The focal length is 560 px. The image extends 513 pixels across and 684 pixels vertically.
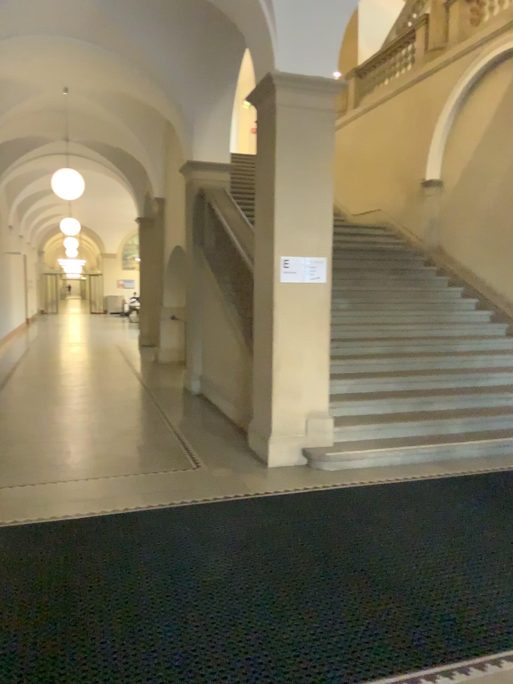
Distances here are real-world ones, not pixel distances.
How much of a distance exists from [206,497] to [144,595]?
1345mm

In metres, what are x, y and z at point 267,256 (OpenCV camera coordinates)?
(0.10, -0.67, 4.88)

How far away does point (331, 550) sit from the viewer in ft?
10.9

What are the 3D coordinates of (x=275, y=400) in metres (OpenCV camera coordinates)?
(0.17, 0.57, 4.86)

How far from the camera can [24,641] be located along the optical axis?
2471 mm

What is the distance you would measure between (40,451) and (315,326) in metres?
2.61

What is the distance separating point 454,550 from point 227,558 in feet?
4.45

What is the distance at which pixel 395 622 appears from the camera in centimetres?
264

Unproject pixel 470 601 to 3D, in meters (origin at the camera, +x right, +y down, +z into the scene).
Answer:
(1.08, 1.34, 2.83)

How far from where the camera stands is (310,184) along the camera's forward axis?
15.7ft

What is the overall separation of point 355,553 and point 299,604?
65 cm

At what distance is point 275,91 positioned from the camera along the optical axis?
464cm

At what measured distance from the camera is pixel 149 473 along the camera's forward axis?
458cm

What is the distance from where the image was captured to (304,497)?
417 cm

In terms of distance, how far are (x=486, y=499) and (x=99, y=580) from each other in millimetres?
2818

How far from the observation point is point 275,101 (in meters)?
4.66

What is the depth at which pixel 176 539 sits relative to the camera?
11.3 feet
